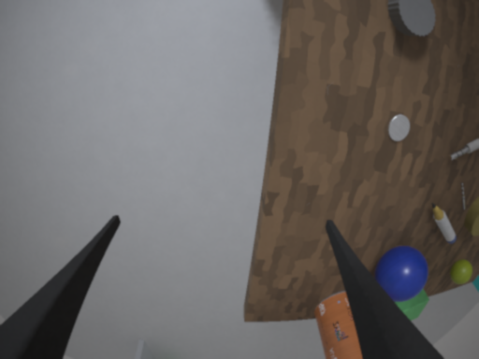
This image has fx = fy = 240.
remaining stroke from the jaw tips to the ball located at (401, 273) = 4.7 cm
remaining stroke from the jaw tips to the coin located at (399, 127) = 9.2 cm
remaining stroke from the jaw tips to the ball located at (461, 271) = 7.5 cm
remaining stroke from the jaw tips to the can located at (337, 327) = 4.3 cm
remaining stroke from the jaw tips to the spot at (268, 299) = 9.1 cm
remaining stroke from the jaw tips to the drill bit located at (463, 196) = 9.7 cm
